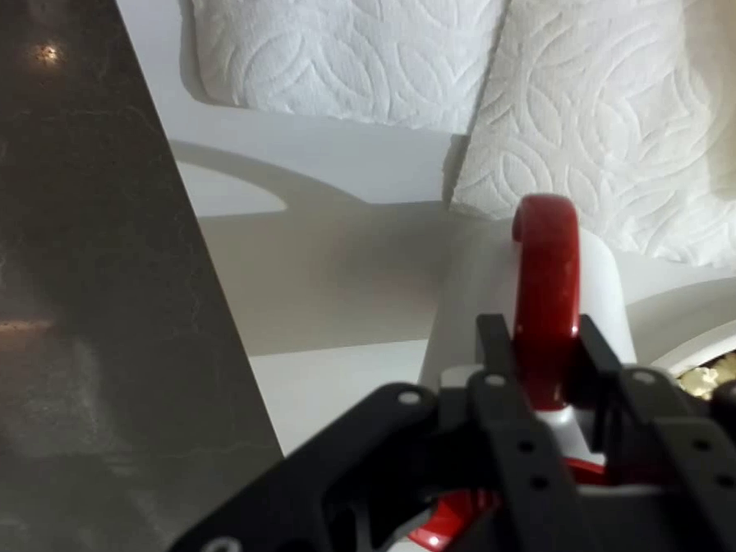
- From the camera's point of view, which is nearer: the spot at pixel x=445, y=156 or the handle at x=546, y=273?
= handle at x=546, y=273
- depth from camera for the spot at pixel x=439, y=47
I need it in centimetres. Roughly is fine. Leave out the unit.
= 21
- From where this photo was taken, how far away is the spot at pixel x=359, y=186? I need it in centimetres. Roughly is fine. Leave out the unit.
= 24
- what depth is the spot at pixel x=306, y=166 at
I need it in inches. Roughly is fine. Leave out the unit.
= 9
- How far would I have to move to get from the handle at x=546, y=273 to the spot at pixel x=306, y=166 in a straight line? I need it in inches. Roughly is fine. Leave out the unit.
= 5
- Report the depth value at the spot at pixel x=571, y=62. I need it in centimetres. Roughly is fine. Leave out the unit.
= 20
